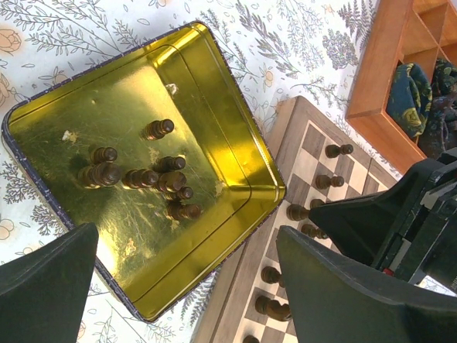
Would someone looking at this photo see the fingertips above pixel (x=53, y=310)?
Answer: Yes.
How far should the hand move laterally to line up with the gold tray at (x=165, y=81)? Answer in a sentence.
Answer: Laterally, the gold tray at (x=165, y=81) lies away from the gripper tips by 2.2 centimetres left.
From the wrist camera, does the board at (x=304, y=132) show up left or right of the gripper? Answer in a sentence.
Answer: Measured against the claw, the board at (x=304, y=132) lies right.
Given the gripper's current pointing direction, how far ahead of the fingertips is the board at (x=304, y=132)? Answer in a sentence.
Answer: For the fingertips to be even with the board at (x=304, y=132), the arm must advance 19.5 centimetres.
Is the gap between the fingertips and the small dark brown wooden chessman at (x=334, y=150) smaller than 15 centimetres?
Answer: no
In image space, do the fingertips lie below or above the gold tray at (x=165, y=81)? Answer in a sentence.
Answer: In the image, the fingertips are below the gold tray at (x=165, y=81).
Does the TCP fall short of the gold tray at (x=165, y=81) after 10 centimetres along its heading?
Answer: yes
